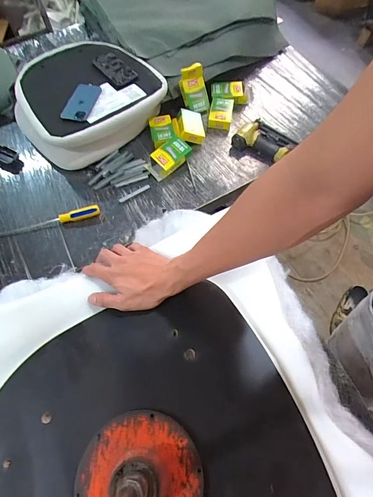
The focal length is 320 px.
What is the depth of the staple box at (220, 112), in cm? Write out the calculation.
Edges: (223, 98), (218, 130)
Actual size ≈ 11.1 cm
Size in the image = √((223 - 218)² + (130 - 98)²) = 32 px
Distance = focal length × actual size / size in the image = 320 × 11.1 / 32 = 111.0 cm
